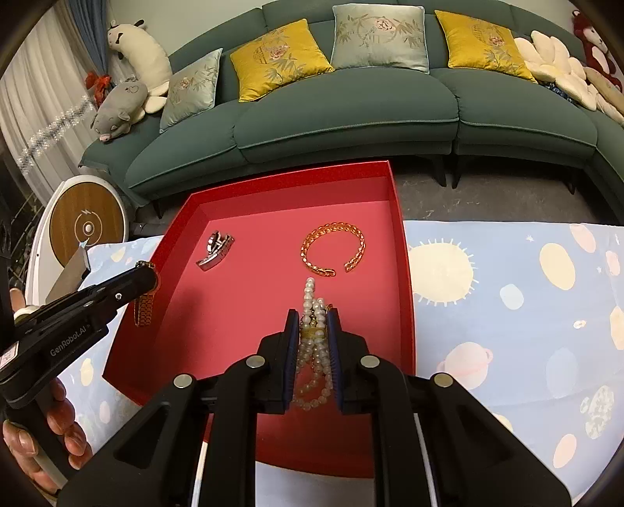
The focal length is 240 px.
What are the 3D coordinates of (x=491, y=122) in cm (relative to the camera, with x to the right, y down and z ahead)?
(51.1, -37.4, 46.5)

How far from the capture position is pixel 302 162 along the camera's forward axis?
2.462ft

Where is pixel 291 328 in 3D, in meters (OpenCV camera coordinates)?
(-0.009, 0.033, 0.101)

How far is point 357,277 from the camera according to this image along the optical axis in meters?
0.20

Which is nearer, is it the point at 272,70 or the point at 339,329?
the point at 339,329

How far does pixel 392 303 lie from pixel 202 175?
2.903 ft

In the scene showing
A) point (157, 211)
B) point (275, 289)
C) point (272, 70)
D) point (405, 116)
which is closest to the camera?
point (275, 289)

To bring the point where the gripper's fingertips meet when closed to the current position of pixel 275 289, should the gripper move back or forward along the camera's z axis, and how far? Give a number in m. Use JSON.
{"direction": "forward", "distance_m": 0.082}

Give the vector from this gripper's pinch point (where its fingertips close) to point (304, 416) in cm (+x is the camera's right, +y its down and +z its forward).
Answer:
(-0.6, 7.4, 0.6)

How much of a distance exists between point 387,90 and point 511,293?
0.66 meters

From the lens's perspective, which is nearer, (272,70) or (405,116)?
(405,116)

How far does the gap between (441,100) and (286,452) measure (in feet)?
2.57

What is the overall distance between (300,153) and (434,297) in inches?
25.78

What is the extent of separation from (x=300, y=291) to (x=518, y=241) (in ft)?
0.71

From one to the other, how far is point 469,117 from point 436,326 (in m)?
0.66

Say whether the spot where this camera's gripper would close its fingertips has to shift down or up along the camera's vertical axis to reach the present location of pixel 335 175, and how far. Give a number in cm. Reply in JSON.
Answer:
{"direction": "up", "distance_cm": 11.4}

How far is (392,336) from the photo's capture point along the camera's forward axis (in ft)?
0.51

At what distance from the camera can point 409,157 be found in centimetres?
93.3

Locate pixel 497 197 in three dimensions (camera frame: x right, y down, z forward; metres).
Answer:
(0.686, -0.207, 0.676)

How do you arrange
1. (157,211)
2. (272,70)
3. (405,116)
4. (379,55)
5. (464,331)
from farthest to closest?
(157,211) → (272,70) → (379,55) → (405,116) → (464,331)

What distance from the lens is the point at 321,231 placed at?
0.773ft

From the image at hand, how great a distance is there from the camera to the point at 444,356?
0.14m

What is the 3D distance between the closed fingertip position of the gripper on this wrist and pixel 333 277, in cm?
7.7

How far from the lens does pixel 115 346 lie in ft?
0.50

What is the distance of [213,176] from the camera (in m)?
0.85

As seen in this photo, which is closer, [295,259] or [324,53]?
[295,259]

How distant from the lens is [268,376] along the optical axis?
7.4 centimetres
